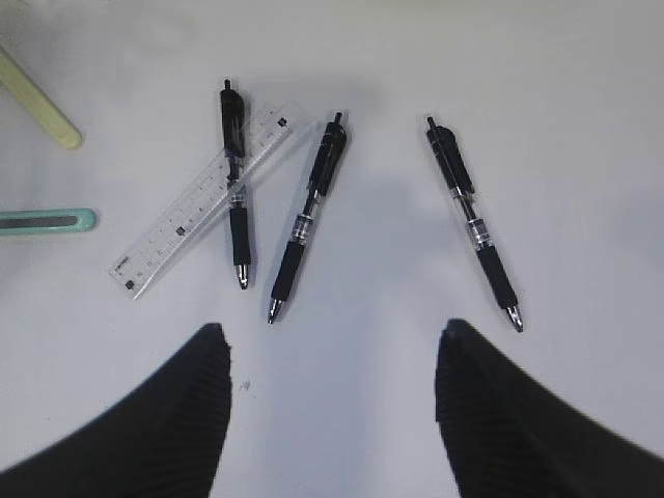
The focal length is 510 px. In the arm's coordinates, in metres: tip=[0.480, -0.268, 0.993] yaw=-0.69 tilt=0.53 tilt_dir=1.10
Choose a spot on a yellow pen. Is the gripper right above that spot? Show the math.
Yellow pen: at (28, 93)
Spot straight below the gripper: (363, 297)
Gap right in the image ≈ -0.240 m
Gap up in the image ≈ 0.148 m
Image right, in the arm's axes = (cos(yaw), sin(yaw)) = (cos(-0.69), sin(-0.69)) = (0.771, -0.637)
Image up, in the arm's axes = (-sin(yaw), cos(yaw)) = (0.637, 0.771)
Move = gap right * image right + gap up * image up = -0.240 * (0.771, -0.637) + 0.148 * (0.637, 0.771) = (-0.091, 0.267) m
Target = tip + move = (0.480, -0.268) + (-0.091, 0.267) = (0.389, -0.001) m
Length of the move = sqrt((-0.091)^2 + 0.267^2) = 0.282 m
Lined up (within 0.02 m)? 0.282 >= 0.02, so no
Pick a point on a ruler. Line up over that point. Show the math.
Ruler: at (275, 127)
Spot straight below the gripper: (363, 297)
Gap right in the image ≈ -0.056 m
Gap up in the image ≈ 0.112 m
Image right, in the arm's axes = (cos(yaw), sin(yaw)) = (cos(-0.69), sin(-0.69)) = (0.771, -0.637)
Image up, in the arm's axes = (-sin(yaw), cos(yaw)) = (0.637, 0.771)
Move = gap right * image right + gap up * image up = -0.056 * (0.771, -0.637) + 0.112 * (0.637, 0.771) = (0.028, 0.122) m
Target = tip + move = (0.480, -0.268) + (0.028, 0.122) = (0.508, -0.146) m
Length of the move = sqrt(0.028^2 + 0.122^2) = 0.125 m
Already lined up (within 0.02 m)? 0.125 >= 0.02, so no
